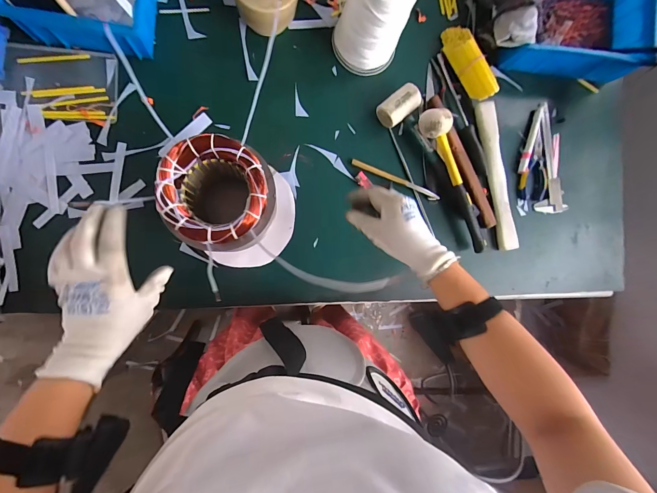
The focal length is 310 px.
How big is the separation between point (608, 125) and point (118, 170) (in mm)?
1025

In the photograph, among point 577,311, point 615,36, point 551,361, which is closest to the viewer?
point 551,361

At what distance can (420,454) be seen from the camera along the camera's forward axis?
203mm

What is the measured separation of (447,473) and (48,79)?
0.78m

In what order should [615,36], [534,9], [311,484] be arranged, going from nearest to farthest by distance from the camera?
1. [311,484]
2. [534,9]
3. [615,36]

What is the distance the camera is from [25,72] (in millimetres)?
529

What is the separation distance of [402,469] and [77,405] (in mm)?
307

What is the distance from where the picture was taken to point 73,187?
53.5cm

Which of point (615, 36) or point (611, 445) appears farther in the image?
point (615, 36)

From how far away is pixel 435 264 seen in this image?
370mm

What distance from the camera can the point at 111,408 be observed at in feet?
3.46

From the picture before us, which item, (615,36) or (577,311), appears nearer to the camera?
(615,36)

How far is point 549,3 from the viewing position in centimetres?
67.3

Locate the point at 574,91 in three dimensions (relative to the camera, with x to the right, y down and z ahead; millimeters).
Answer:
(556, -350, 718)

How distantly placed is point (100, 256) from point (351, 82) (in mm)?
532

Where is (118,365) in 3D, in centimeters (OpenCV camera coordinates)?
(-77.1, 43.7, 113.4)

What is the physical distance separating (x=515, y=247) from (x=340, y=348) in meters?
0.47

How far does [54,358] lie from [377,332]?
122.9 cm

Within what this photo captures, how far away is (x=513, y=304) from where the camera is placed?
1016mm

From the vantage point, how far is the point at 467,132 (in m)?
0.65

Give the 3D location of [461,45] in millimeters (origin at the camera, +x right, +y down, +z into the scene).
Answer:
(256, -385, 607)

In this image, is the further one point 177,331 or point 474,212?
point 177,331

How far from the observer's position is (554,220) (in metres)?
0.68
